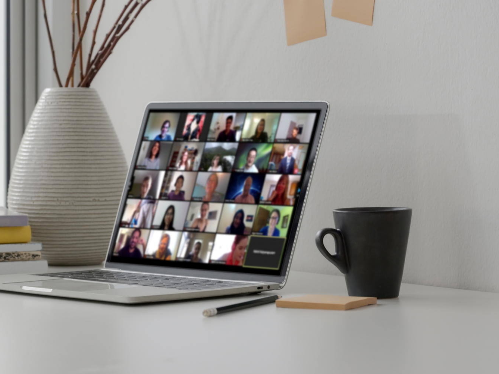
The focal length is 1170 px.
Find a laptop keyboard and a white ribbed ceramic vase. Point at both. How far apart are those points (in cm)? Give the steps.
Laptop keyboard: pixel (145, 280), depth ≈ 128.4 cm
White ribbed ceramic vase: pixel (70, 176), depth ≈ 150.3 cm
Offset across the image ≈ 15.3 cm
Depth offset = 150.3 - 128.4 = 21.9 cm
Total distance = sqrt(offset across the image^2 + depth offset^2) = sqrt(15.3^2 + 21.9^2) = 26.7 cm
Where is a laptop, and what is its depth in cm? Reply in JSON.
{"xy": [199, 205], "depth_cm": 137.3}
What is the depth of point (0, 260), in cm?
141.4
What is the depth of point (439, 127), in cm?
132.2
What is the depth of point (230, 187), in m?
1.36
